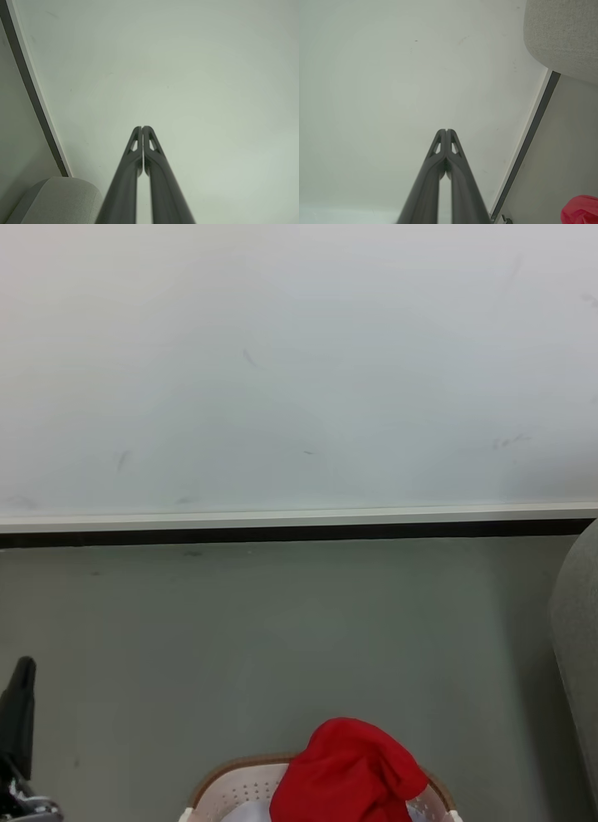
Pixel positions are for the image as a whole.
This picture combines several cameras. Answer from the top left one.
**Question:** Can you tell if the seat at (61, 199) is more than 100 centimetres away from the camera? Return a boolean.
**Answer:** False

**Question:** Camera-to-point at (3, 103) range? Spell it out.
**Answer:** Fifty-one centimetres.

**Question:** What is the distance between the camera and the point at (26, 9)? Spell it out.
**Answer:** Forty-nine centimetres.

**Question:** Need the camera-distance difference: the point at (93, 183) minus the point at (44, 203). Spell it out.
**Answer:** Forty-two centimetres.

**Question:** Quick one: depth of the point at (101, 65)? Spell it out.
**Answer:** Fifty-nine centimetres.

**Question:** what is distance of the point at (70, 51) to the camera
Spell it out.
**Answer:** Fifty-six centimetres.

